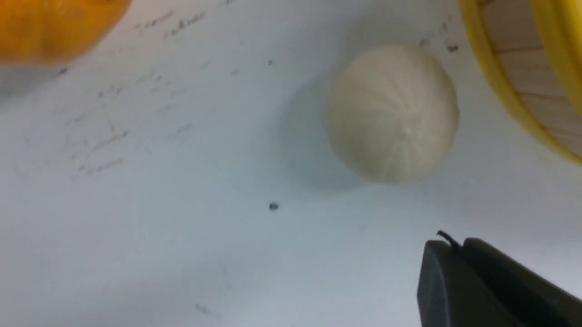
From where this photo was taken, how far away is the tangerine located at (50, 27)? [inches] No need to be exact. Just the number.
5
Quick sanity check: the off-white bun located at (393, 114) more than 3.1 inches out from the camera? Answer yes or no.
Yes
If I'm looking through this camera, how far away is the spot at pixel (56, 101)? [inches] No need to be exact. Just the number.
7
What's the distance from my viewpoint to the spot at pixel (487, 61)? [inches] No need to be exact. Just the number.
7
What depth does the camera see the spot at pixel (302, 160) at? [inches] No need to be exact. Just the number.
7
